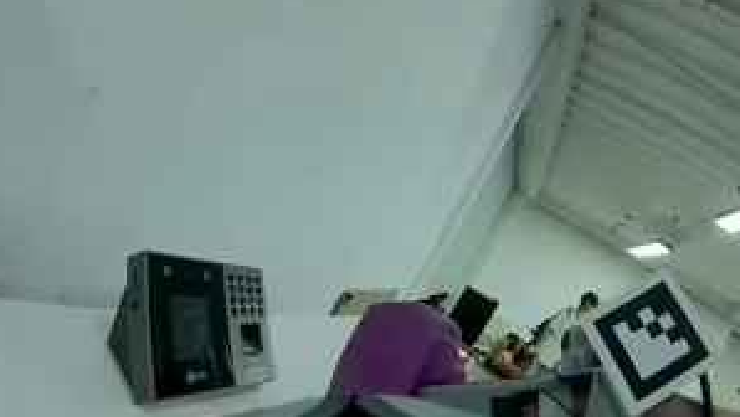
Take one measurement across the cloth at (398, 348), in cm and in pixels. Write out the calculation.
Physical size ≈ 9.0 cm
Endpoints: (343, 348), (460, 348)
Size in the image = 460 − 343 = 117 px
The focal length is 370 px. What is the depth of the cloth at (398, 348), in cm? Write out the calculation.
Depth = focal length × physical size / size in the image = 370 × 9.0 / 117 = 28.5 cm
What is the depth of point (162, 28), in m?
0.354
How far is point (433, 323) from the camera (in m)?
0.279
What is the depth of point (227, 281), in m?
0.381
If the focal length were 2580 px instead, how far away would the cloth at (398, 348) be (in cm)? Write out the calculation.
Depth = focal length × physical size / size in the image = 2580 × 9.0 / 117 = 198.5 cm
